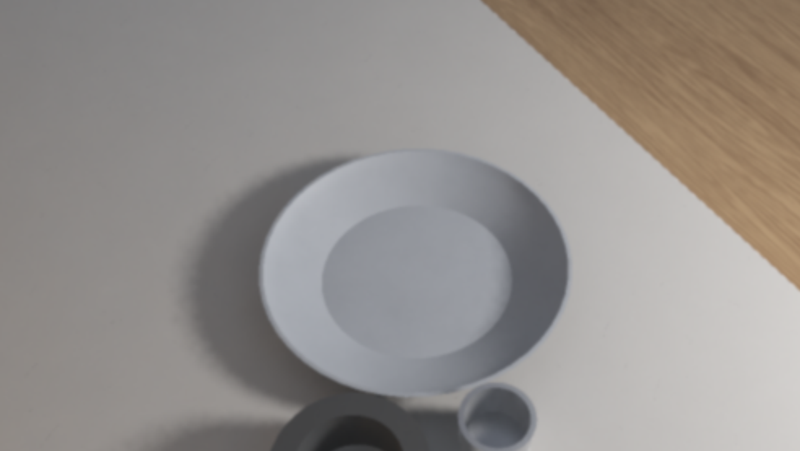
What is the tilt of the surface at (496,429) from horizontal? 0°.
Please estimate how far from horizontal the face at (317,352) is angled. 31°.
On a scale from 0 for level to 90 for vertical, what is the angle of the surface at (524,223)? 29°.
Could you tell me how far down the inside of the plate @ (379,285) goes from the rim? 2.6 cm.
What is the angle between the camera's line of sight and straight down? 41°.
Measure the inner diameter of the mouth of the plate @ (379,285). 25.7 cm.
